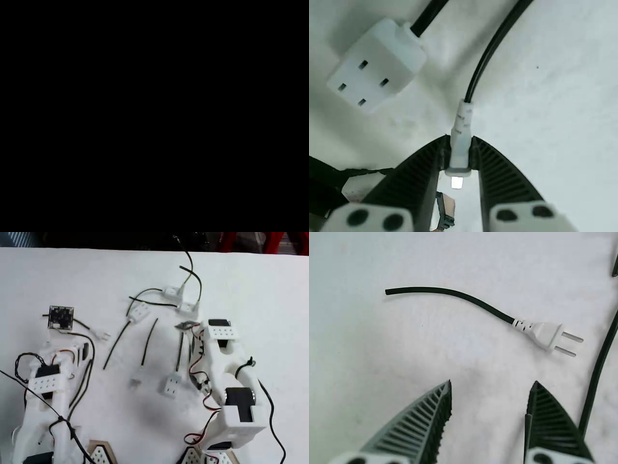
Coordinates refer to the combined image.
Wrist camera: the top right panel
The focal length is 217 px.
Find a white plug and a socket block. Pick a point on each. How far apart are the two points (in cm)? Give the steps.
White plug: at (462, 121), depth ≈ 11.6 cm
Socket block: at (376, 63), depth ≈ 10.2 cm
Offset across the image ≈ 4.8 cm
Depth offset = 11.6 - 10.2 = 1.4 cm
Total distance = √(offset across the image² + depth offset²) = √(4.8² + 1.4²) = 5.0 cm
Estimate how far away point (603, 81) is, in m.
0.104
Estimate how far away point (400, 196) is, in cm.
8.6
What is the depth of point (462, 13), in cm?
9.7
